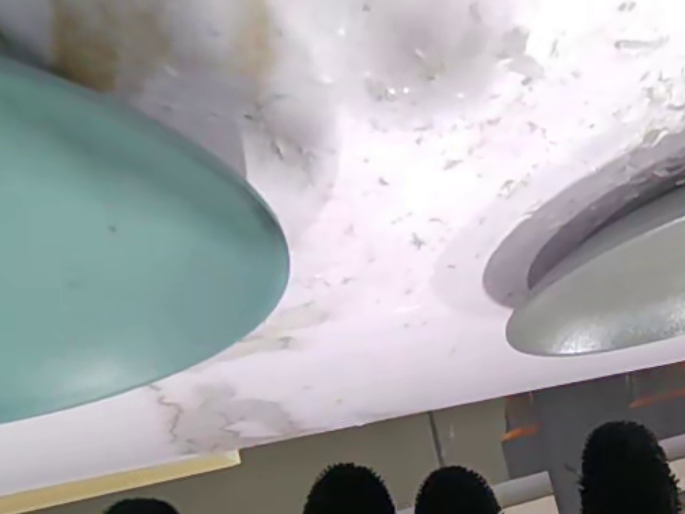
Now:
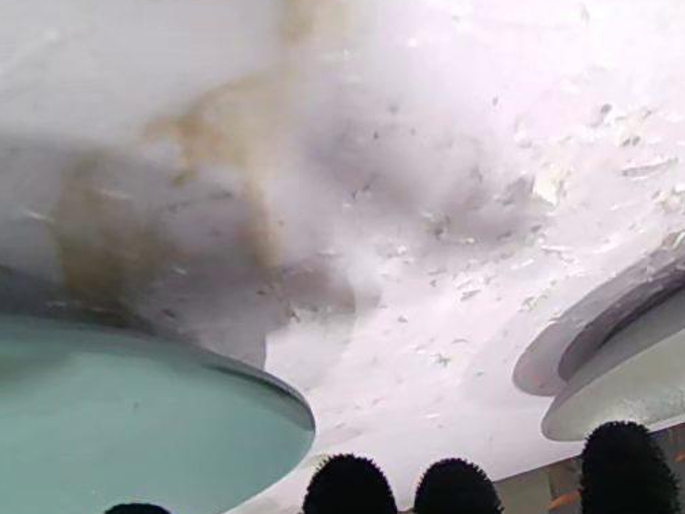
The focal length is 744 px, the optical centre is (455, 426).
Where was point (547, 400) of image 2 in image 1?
[512, 310]
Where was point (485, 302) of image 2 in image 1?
[466, 177]
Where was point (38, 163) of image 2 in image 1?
out of view
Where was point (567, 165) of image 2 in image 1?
[563, 22]
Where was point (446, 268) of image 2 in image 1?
[432, 126]
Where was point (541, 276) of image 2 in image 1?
[524, 155]
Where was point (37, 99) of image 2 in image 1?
out of view
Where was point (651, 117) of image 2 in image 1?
out of view
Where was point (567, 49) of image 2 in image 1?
out of view
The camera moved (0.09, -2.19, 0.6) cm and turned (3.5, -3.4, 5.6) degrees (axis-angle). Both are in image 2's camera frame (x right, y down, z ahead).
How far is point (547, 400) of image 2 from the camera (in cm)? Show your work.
Match in image 1: (512, 310)
Lens distortion: small
Without the rotation = (512, 310) rotated by (-3.5, 3.4, -5.6) degrees = (547, 348)
Shift in y = 348 − 400 = -52 px
Pixels from centre = 348 − 426 = -78 px
Depth = (focal length × move down − pixels from centre × move ahead) / shift = (744 × (-2.19) − (-78) × 0.6) / (-52) = (-1629.36 − (-46.8)) / (-52) = -1582.56 / (-52) = 30.4 cm
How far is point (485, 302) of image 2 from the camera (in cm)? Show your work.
Match in image 1: (466, 177)
Lens distortion: small
Without the rotation = (466, 177) rotated by (-3.5, 3.4, -5.6) degrees = (488, 224)
Shift in y = 224 − 302 = -78 px
Pixels from centre = 224 − 426 = -202 px
Depth = (focal length × move down − pixels from centre × move ahead) / shift = (744 × (-2.19) − (-202) × 0.6) / (-78) = (-1629.36 − (-121.2)) / (-78) = -1508.16 / (-78) = 19.3 cm
